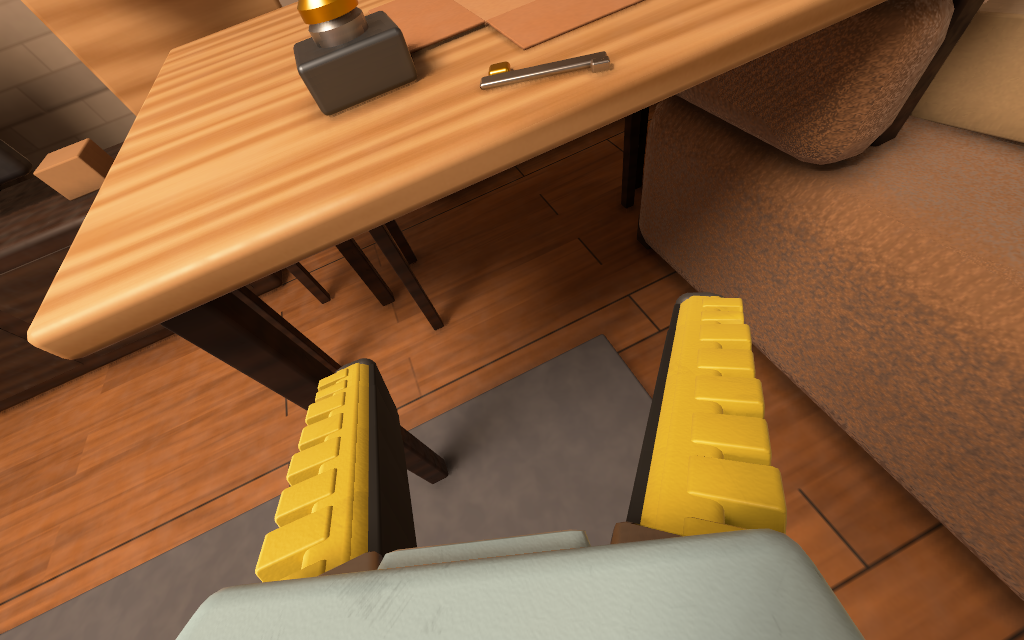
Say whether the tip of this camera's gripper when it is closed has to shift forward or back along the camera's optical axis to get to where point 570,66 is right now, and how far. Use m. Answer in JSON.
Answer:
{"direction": "forward", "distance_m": 0.173}

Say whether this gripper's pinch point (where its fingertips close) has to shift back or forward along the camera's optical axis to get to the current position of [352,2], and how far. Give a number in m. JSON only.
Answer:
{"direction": "forward", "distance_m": 0.188}

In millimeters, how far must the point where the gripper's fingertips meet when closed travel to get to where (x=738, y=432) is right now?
81

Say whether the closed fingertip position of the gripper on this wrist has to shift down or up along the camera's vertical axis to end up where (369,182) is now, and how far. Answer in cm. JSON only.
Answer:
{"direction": "up", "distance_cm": 11.8}

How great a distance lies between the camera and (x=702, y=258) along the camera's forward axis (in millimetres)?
870

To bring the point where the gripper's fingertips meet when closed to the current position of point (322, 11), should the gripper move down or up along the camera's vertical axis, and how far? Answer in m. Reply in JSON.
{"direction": "up", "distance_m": 0.277}

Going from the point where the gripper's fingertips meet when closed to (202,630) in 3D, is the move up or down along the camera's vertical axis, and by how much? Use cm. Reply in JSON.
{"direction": "down", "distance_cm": 2.4}

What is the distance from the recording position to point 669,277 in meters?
1.06

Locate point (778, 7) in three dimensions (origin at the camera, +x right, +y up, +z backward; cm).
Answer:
(22.1, 25.9, -31.1)

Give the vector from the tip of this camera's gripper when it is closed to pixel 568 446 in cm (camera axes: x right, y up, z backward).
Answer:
(12.0, -26.3, -68.6)

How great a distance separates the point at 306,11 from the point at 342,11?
29 millimetres

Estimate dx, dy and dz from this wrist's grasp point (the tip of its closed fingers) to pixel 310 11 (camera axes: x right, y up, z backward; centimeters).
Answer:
(-17.5, 27.7, -17.9)

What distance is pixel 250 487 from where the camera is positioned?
37.13 inches

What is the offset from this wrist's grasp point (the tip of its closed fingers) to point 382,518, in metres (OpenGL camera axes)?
(-0.030, -0.025, 0.064)

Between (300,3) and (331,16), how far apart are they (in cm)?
2.8

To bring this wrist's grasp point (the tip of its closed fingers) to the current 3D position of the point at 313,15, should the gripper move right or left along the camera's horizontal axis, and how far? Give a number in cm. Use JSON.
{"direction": "left", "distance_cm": 17.4}

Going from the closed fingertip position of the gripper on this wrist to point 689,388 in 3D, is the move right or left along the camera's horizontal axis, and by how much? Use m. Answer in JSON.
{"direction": "right", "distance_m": 0.035}

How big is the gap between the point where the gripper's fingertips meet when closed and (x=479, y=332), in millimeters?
943

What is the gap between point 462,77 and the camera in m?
0.35
